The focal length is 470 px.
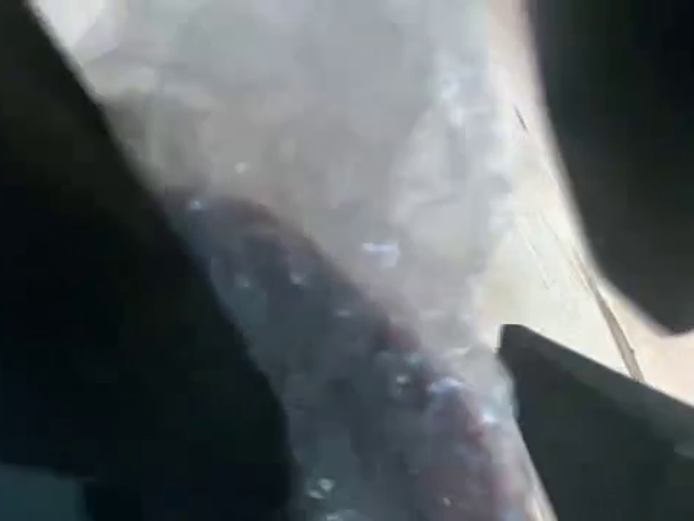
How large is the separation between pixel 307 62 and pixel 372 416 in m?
0.095

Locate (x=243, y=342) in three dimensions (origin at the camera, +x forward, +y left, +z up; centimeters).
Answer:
(12.3, 2.7, -2.1)

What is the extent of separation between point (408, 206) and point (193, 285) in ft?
0.200

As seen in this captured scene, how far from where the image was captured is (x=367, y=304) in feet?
0.415

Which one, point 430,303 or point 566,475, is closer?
point 566,475

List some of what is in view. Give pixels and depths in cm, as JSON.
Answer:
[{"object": "bubble wrap", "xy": [379, 361], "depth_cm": 12.5}]

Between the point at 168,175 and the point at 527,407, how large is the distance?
101 mm

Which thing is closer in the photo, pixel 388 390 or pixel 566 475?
pixel 566 475

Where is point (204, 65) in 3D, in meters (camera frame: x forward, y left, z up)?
(0.123, 0.037, 0.051)

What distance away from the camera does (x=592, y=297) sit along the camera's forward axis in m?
0.136

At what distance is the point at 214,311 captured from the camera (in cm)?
12.2

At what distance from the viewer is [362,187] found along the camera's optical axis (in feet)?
0.420

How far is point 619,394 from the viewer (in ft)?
0.230

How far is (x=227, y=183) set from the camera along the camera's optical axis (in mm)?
124

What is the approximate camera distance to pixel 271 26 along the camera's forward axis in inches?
4.81

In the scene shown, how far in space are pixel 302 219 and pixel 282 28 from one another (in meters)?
0.050

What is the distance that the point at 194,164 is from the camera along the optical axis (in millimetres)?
123
